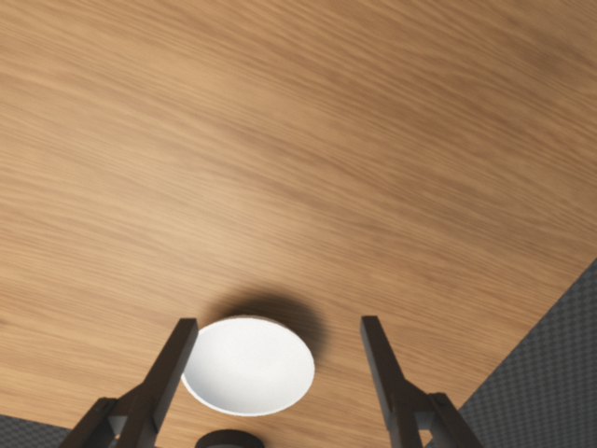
whether point (x=377, y=139) is farther from the viewer than the bowl near (x=248, y=366)
A) No B) Yes
-> A
How far off is point (x=353, y=127) from whoever took this picture?
A) 360 mm B) 124 mm C) 211 mm D) 613 mm
-> C
depth from camera for point (x=173, y=400)
A) 638 mm B) 2540 mm C) 320 mm D) 1273 mm
-> C
Estimate the distance between the camera and point (x=193, y=273).
A) 256 mm B) 138 mm C) 883 mm D) 476 mm
-> A
How far is point (x=173, y=400) located from the bowl near (x=248, y=366)?
A) 62 mm B) 105 mm C) 36 mm D) 21 mm
-> B
Taking depth into account, what's the distance between point (x=377, y=139) and point (x=285, y=295)?
A) 159 mm B) 81 mm C) 42 mm
-> A
